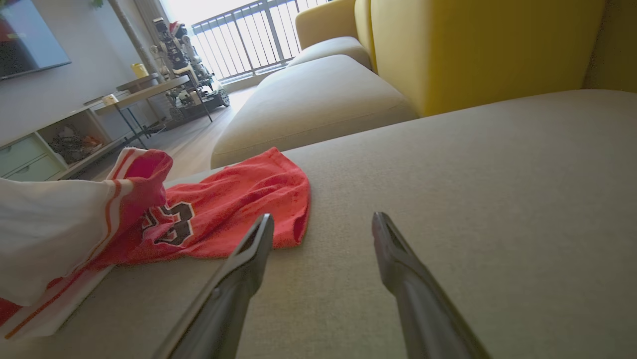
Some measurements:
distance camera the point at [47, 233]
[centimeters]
It's 17.4 centimeters away.
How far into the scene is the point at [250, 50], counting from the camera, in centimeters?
Roughly 360.3 centimeters.
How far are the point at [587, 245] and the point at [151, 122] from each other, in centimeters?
It comes to 370.6 centimeters.
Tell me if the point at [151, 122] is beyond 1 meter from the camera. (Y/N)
Y
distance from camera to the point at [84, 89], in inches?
It's roughly 92.8 inches from the lens.
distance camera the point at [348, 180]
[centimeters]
Depth: 28.7 centimeters.
